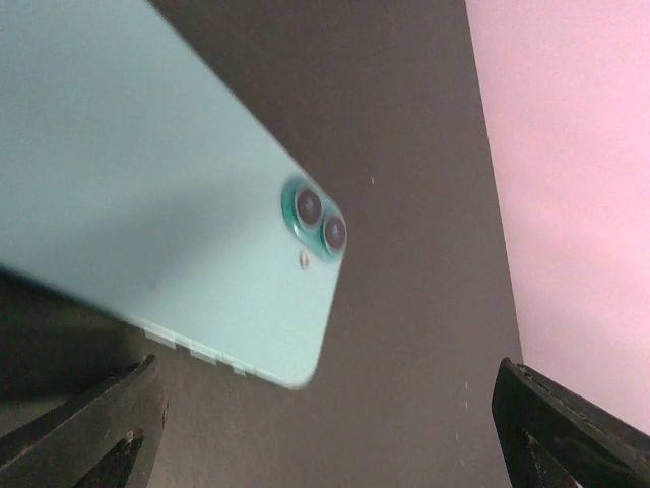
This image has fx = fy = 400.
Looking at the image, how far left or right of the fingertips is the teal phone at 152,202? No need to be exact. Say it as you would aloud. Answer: Left by four centimetres
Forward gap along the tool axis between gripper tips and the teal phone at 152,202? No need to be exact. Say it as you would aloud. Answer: Two centimetres
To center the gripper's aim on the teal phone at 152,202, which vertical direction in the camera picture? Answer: Up
